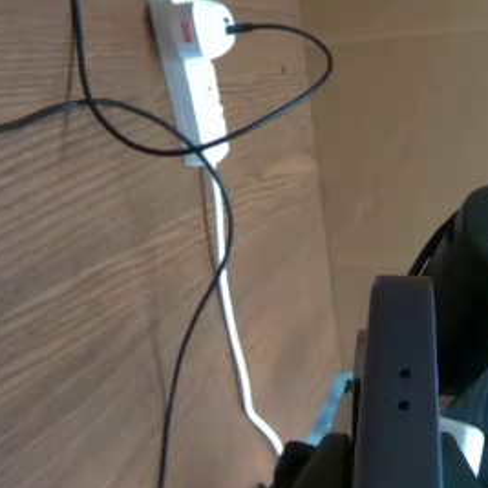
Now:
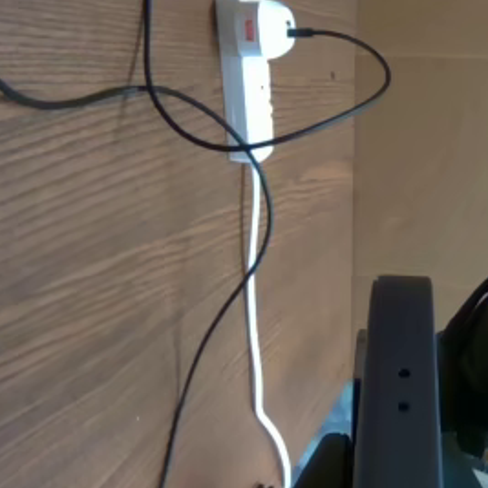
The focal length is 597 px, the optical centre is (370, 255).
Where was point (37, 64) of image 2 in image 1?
out of view
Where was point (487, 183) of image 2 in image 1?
[450, 158]
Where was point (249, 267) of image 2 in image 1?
[218, 268]
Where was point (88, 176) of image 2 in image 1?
[38, 197]
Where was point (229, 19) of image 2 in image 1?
[165, 23]
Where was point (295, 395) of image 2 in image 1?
[285, 392]
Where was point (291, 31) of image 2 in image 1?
[230, 28]
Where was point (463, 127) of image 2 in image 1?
[420, 105]
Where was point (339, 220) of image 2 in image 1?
[308, 212]
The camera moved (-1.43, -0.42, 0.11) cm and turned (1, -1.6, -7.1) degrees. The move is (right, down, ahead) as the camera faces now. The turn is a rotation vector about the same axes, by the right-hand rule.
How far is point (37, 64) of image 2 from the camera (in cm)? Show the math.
In image 1: out of view, so can't triangulate
Depth: about 35.1 cm
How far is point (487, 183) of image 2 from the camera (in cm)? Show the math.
In image 1: (450, 158)
Lens distortion: small
Corrected for the turn = (450, 158) rotated by (-1, 1.6, 7.1) degrees = (478, 180)
Parallax in x = 478 - 487 = -9 px, too small to triangulate
Depth: about 96.3 cm
